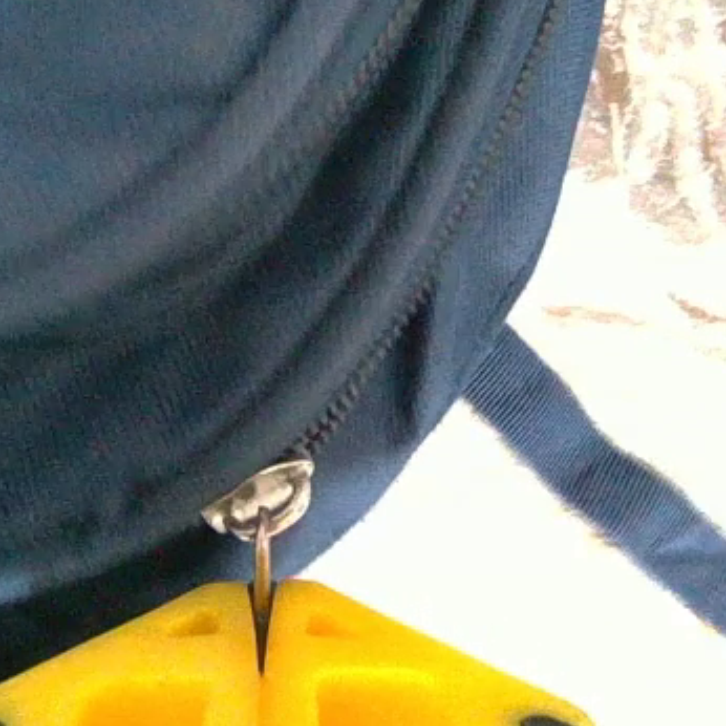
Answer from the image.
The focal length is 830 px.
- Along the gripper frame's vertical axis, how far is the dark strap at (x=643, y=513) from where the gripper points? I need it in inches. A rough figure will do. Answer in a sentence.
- The up/down move of the end effector in its own frame that lines it up with the dark strap at (x=643, y=513) is 3 inches down.
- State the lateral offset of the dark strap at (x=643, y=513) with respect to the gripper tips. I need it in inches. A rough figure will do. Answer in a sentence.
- Relative to the jaws, the side-to-side position of the dark strap at (x=643, y=513) is 4 inches to the right.
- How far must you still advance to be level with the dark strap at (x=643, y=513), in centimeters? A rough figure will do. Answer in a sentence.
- For the fingertips to be even with the dark strap at (x=643, y=513), the arm must advance 11 centimeters.
